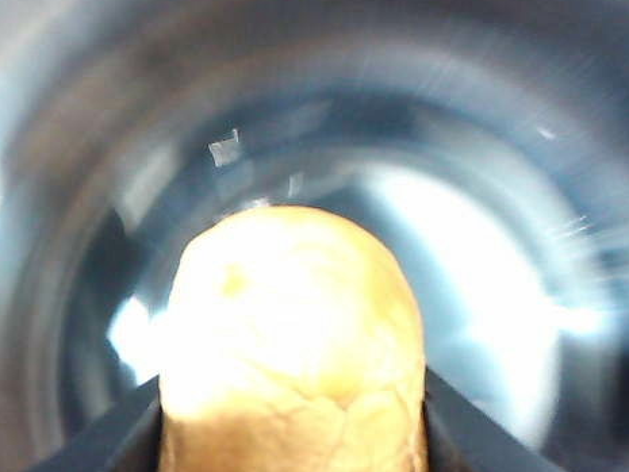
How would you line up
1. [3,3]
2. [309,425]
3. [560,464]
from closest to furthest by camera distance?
[309,425], [3,3], [560,464]

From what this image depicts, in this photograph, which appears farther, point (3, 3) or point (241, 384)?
point (3, 3)

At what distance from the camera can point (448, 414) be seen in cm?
10.2

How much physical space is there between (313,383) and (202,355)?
1.8cm

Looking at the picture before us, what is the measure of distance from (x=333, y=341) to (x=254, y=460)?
2.2cm

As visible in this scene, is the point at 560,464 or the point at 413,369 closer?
the point at 413,369

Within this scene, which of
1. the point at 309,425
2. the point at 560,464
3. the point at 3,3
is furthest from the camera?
the point at 560,464

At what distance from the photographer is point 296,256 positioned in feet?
0.33

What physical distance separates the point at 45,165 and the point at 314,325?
85mm

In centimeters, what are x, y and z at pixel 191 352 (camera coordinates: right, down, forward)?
(-2.0, 1.9, 9.8)

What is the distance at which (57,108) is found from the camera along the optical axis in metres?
0.14

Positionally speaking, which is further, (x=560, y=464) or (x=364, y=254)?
(x=560, y=464)

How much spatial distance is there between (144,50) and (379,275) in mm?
83

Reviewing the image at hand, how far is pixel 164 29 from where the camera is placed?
5.65 inches

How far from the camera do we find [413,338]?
10.4 cm

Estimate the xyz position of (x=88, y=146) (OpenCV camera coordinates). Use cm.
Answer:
(-5.5, -2.2, 14.8)

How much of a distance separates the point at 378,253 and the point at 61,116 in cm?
8.3

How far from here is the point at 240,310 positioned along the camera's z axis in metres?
0.10

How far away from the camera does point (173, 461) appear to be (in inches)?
3.78

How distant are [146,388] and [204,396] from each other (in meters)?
0.02

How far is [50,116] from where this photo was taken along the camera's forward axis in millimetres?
139

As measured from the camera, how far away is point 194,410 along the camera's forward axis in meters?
0.10

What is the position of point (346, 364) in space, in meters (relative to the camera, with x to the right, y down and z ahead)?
(0.005, 0.020, 0.096)
